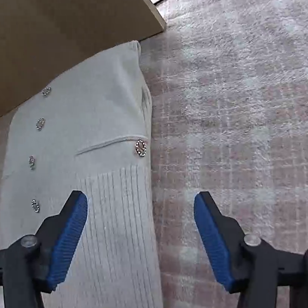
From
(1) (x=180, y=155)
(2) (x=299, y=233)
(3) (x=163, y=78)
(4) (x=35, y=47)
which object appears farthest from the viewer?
(4) (x=35, y=47)

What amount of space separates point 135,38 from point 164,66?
81 mm

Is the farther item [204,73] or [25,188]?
[25,188]

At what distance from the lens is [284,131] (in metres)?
0.11

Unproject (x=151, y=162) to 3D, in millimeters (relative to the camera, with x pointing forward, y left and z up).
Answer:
(149, 1, -6)

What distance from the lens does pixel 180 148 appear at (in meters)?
0.14

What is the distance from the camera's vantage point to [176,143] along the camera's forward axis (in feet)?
0.47

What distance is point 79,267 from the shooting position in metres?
0.14

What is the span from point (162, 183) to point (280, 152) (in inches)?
2.74

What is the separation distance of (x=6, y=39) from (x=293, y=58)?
0.32 metres

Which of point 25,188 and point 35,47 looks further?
point 35,47

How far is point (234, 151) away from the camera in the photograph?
4.73 inches

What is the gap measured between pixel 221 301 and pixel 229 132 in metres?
0.09

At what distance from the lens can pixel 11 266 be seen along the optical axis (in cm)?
6.1

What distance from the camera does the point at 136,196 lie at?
0.461 ft

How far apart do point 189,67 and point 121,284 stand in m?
0.15

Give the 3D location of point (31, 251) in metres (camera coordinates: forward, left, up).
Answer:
(0.070, 0.043, -0.036)

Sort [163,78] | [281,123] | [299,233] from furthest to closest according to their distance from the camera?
1. [163,78]
2. [281,123]
3. [299,233]

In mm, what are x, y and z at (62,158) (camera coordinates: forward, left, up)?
(187, 77, -5)

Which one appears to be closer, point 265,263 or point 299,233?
point 265,263

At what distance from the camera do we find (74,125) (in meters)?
0.19

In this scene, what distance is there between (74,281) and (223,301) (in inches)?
4.12

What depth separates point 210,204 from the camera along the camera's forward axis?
10.2cm
